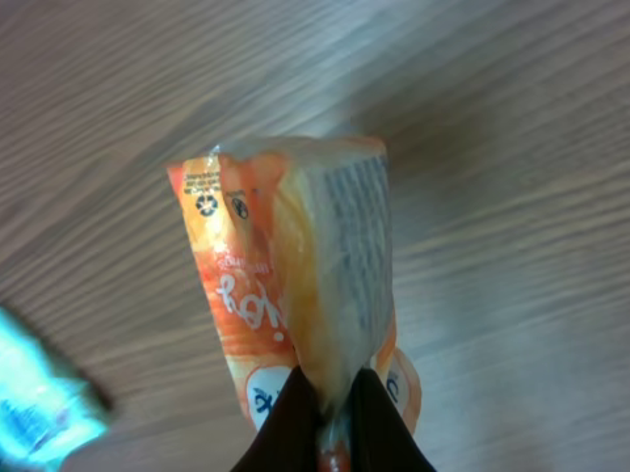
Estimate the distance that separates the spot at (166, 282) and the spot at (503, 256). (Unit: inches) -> 8.6
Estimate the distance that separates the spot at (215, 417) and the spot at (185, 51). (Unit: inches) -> 10.2
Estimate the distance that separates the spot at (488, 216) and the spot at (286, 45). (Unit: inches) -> 5.8
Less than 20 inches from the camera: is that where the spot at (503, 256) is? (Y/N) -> Y
